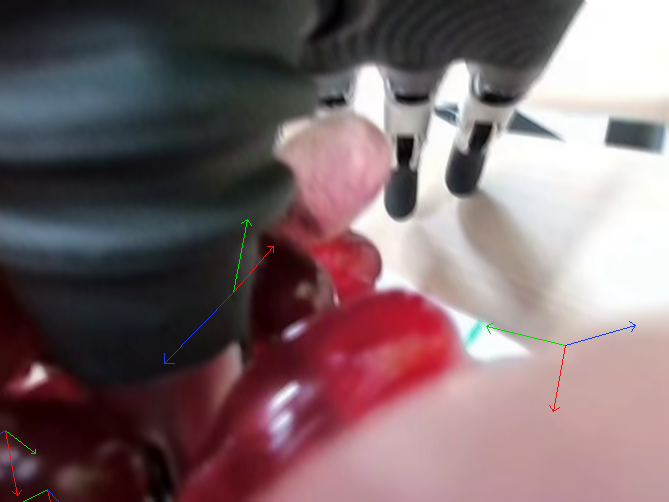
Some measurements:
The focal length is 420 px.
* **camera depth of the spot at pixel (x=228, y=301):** 0.07 m
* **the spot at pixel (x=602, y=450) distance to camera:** 0.11 m
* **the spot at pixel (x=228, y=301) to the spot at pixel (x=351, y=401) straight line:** 0.04 m
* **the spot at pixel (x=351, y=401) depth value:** 0.09 m
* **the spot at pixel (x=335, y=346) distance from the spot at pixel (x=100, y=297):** 0.05 m
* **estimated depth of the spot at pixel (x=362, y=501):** 0.10 m
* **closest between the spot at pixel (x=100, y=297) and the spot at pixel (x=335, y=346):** the spot at pixel (x=100, y=297)
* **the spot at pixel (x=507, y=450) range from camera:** 0.11 m
